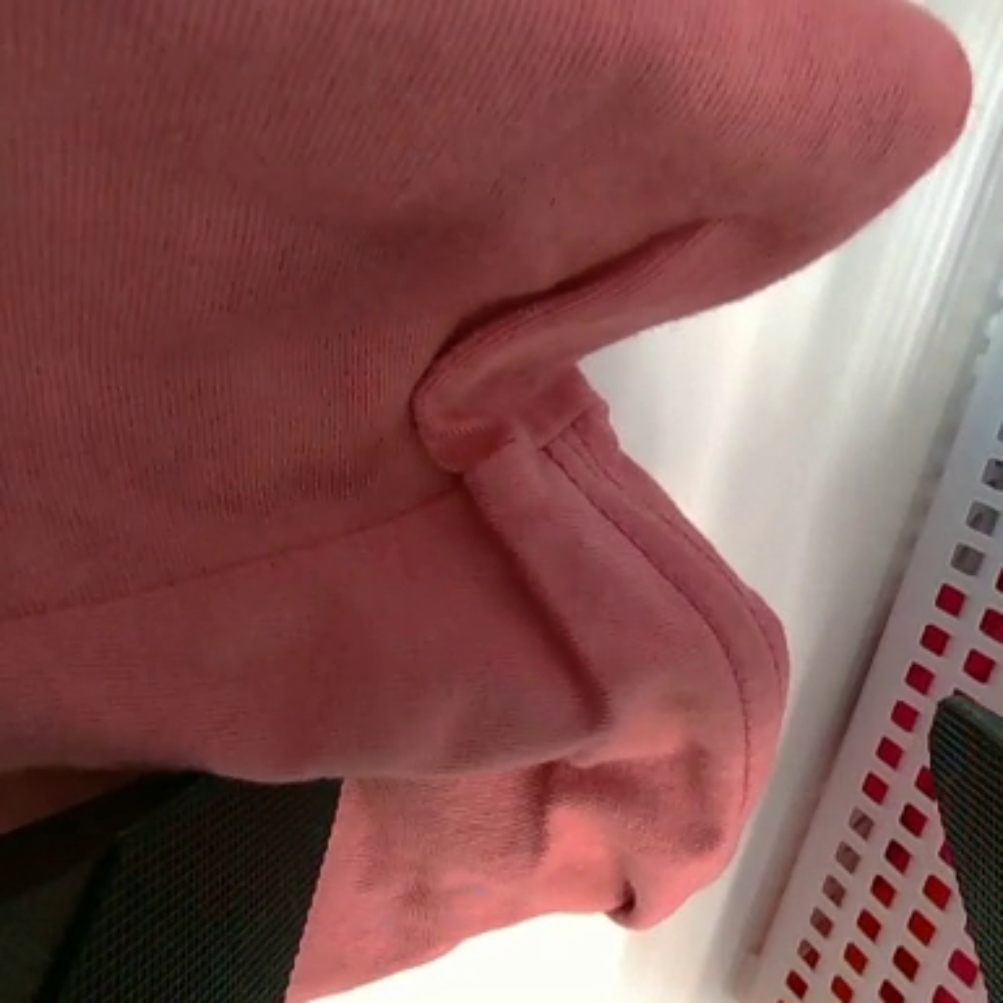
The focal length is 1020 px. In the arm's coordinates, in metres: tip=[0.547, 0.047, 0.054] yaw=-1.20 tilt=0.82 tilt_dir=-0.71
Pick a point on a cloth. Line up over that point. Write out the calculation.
Cloth: at (217, 269)
Where the gripper would land: (628, 705)
Gap right in the image ~ -0.044 m
Gap up in the image ~ 0.067 m
Image right, in the arm's axes = (cos(yaw), sin(yaw)) = (cos(-1.20), sin(-1.20)) = (0.362, -0.932)
Image up, in the arm's axes = (-sin(yaw), cos(yaw)) = (0.932, 0.362)
Move = gap right * image right + gap up * image up = -0.044 * (0.362, -0.932) + 0.067 * (0.932, 0.362) = (0.047, 0.065) m
Target = tip + move = (0.547, 0.047) + (0.047, 0.065) = (0.594, 0.112) m
Distance to move = sqrt(0.047**2 + 0.065**2) = 0.080 m
Already lined up (within 0.02 m)? 0.080 >= 0.02, so no
